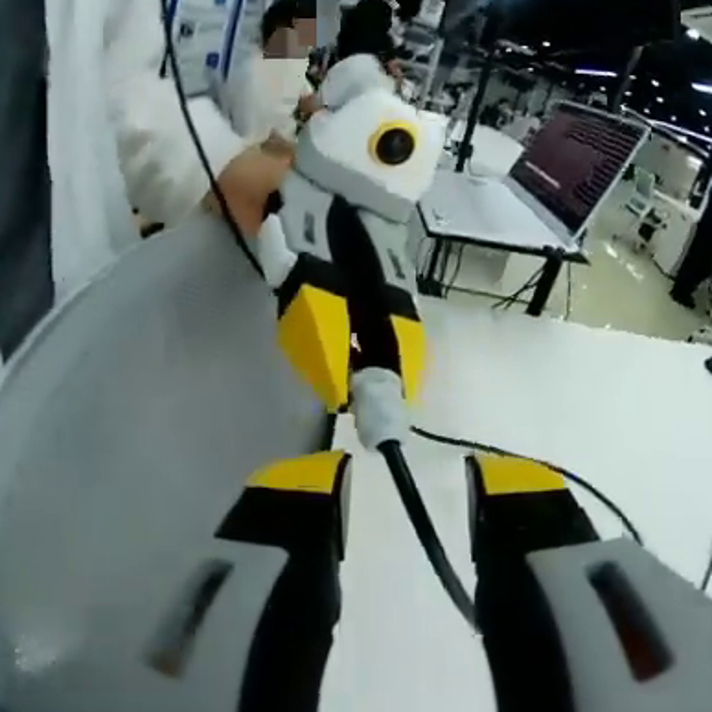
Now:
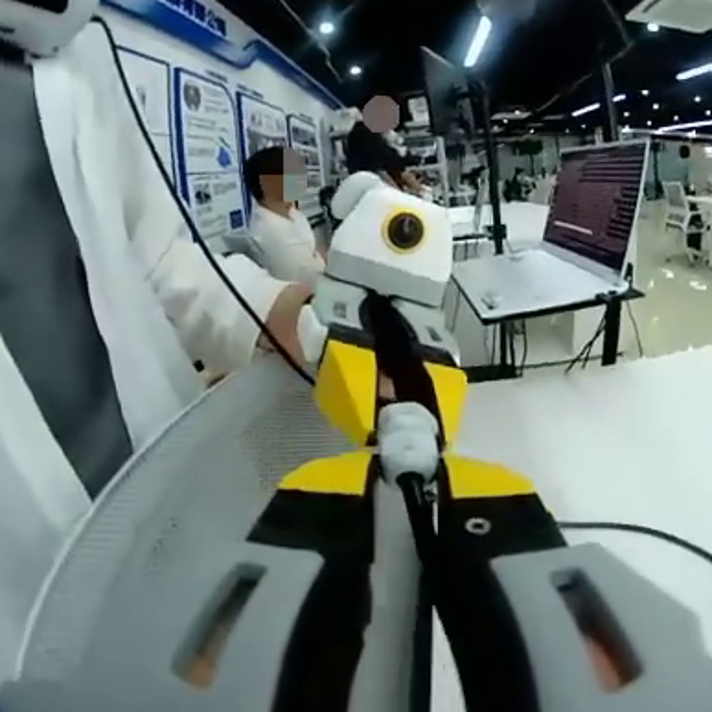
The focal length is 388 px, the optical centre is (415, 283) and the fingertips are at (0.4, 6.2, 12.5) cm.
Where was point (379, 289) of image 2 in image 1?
[348, 197]
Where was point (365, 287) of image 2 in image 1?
[334, 193]
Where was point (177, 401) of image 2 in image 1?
[108, 248]
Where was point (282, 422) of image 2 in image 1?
[210, 291]
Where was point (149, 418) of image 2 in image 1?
[77, 263]
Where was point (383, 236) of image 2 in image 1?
[370, 146]
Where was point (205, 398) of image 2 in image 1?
[136, 250]
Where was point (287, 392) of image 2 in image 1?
[223, 261]
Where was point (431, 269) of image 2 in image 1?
[407, 189]
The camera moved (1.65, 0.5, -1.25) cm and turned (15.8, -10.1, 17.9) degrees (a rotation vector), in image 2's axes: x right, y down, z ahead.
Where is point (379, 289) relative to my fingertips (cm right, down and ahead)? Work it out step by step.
Match in image 1: (348, 197)
Lens distortion: too large to triangulate
Estimated depth ≈ 24.1 cm
Right of the camera = (x - centre x) * depth / focal length = (379 - 415) * 24.1 / 388 = -2.2 cm
Down from the camera = (y - centre y) * depth / focal length = (289 - 283) * 24.1 / 388 = 0.4 cm
From the fingertips = (right, down, depth) - fingertips = (-2.2, 0.4, 24.1) - (0.4, 6.2, 12.5) = (-2.6, -5.8, 11.6) cm
Is that point where the fingertips would close? no
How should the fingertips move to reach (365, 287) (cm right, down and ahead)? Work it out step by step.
Match in image 1: (334, 193)
Lens distortion: too large to triangulate
Estimated depth ≈ 24.0 cm
Right of the camera = (x - centre x) * depth / focal length = (365 - 415) * 24.0 / 388 = -3.1 cm
Down from the camera = (y - centre y) * depth / focal length = (287 - 283) * 24.0 / 388 = 0.2 cm
From the fingertips = (right, down, depth) - fingertips = (-3.1, 0.2, 24.0) - (0.4, 6.2, 12.5) = (-3.5, -6.0, 11.5) cm
Is that point where the fingertips would close? no
